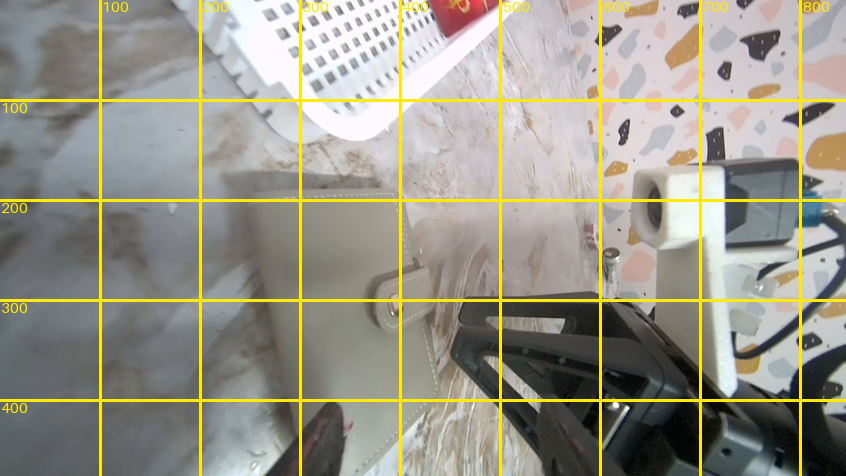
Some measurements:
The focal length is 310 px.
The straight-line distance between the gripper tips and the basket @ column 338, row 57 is 0.15m.
